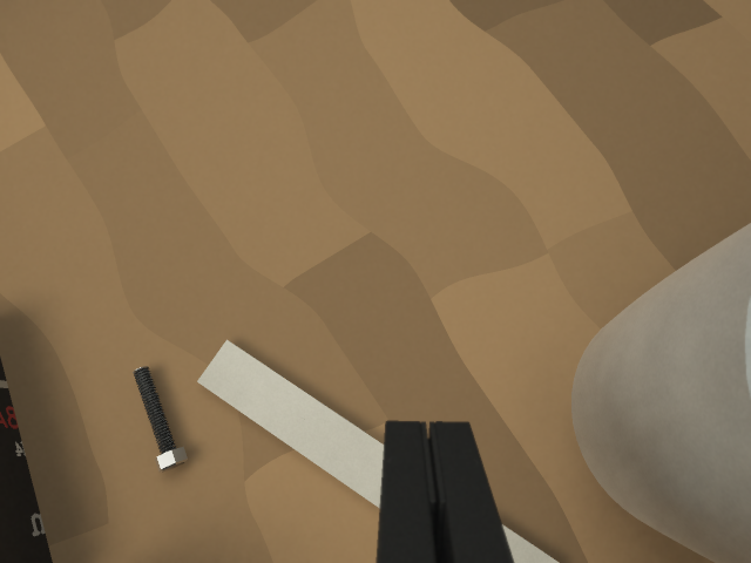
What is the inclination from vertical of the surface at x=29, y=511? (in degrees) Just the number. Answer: 0
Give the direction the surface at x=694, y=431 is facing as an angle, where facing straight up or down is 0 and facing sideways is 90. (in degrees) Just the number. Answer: 89
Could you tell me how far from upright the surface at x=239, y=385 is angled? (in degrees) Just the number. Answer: 90
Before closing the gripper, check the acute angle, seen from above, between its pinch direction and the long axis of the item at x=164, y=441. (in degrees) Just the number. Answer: 65
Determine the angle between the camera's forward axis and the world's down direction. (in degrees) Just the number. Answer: 15
